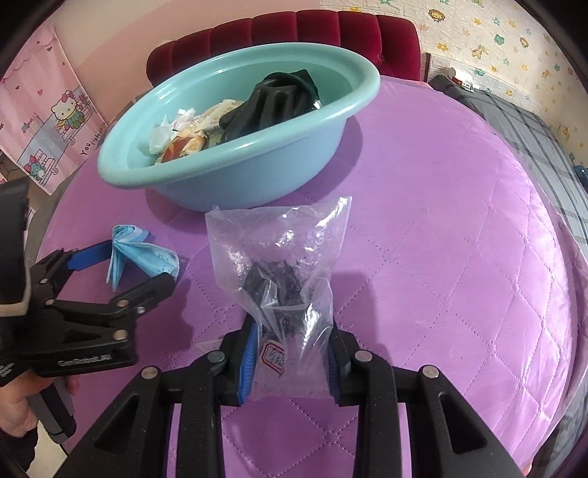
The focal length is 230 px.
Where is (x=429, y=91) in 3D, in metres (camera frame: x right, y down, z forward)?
(0.241, -0.282, 0.256)

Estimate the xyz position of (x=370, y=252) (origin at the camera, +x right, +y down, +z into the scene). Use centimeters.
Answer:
(5.9, -0.2, 16.0)

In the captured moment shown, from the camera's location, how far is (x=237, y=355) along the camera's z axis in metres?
0.079

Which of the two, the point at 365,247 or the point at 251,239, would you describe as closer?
the point at 251,239

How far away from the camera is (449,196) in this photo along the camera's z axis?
16.8 centimetres

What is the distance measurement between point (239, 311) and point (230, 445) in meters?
0.104

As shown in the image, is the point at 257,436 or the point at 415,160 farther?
the point at 415,160

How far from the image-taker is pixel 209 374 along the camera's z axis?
67mm

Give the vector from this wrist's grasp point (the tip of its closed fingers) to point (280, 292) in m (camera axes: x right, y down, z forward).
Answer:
(-0.006, -0.019, -0.023)

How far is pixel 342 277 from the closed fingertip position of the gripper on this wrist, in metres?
0.049

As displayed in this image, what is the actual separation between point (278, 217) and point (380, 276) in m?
0.086

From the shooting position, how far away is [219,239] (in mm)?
123

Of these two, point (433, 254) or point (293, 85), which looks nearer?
point (433, 254)

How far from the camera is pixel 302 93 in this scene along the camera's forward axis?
180 mm

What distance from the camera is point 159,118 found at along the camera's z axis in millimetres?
206

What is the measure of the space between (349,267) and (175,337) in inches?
5.66

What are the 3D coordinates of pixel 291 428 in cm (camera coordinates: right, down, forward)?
(0.1, 11.4, 11.7)

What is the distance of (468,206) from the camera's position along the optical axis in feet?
0.525

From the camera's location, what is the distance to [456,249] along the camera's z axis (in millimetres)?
147

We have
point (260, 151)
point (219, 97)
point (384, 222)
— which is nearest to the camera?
point (260, 151)

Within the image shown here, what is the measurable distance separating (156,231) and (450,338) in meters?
0.273

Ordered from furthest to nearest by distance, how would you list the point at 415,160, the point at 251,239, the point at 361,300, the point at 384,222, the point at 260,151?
the point at 415,160 > the point at 384,222 > the point at 361,300 > the point at 251,239 > the point at 260,151

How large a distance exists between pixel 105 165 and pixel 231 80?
214 mm

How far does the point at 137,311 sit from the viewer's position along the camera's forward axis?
10.9 cm

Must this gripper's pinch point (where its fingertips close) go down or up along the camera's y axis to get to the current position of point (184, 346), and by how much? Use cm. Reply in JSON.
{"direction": "down", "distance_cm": 3.4}

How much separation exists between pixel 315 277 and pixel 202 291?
10.3 cm

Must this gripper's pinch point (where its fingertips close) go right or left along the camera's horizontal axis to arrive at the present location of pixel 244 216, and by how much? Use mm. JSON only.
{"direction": "left", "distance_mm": 26}
